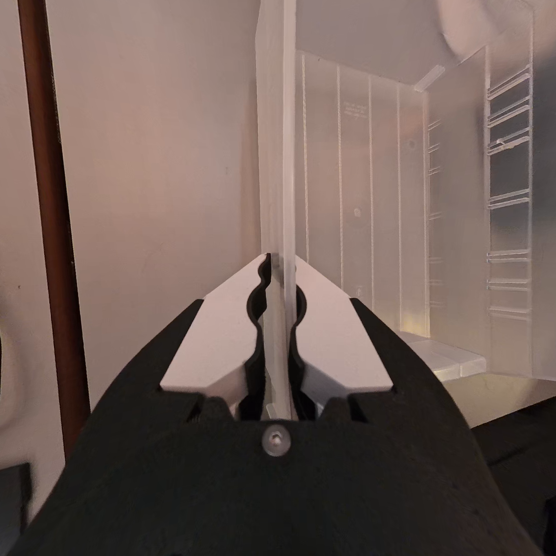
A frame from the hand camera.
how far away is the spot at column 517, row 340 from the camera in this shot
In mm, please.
about 188 millimetres
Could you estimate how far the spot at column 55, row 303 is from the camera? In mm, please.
about 162 millimetres
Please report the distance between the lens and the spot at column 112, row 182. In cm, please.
about 17.6 centimetres
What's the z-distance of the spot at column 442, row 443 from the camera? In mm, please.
about 52 millimetres
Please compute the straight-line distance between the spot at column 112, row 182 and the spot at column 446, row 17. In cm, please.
about 40.4 centimetres
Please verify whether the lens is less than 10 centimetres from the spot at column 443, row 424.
yep
